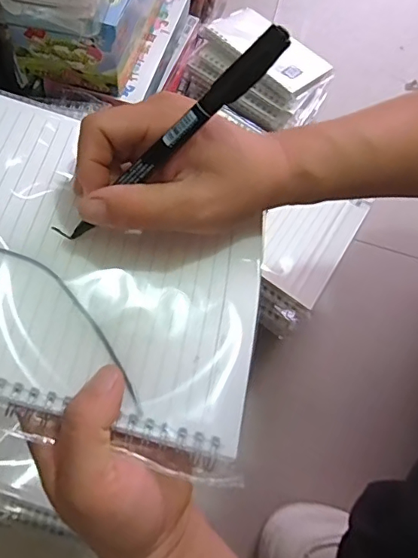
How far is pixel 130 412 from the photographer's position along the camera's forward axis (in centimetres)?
26.1

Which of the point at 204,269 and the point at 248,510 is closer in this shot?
the point at 204,269

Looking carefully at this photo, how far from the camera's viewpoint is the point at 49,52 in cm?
41.8

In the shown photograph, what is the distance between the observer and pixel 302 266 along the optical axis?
53.6 centimetres

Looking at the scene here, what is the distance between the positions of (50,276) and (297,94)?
1.400 feet

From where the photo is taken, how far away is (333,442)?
62.2cm

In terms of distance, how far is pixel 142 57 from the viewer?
48.3cm

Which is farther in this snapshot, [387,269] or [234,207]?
[387,269]

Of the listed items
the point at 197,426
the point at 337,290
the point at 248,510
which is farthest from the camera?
the point at 337,290

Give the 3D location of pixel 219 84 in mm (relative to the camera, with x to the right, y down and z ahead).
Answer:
(5, -89, 213)

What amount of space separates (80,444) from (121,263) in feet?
0.303

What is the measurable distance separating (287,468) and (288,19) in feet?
2.056

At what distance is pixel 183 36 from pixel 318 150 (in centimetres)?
41.3

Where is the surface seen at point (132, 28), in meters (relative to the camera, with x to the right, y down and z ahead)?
(-0.070, -0.233, 0.414)

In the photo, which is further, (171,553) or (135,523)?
(171,553)

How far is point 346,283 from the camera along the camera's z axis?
25.85 inches

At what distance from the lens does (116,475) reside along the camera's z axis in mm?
239

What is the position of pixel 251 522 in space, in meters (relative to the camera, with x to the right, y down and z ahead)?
(0.037, 0.243, 0.579)

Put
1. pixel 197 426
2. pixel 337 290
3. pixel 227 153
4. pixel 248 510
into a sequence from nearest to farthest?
pixel 227 153, pixel 197 426, pixel 248 510, pixel 337 290

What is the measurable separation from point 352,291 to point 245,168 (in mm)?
440

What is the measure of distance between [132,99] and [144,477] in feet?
1.151

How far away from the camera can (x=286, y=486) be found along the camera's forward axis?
60.0 cm

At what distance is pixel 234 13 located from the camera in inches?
24.43
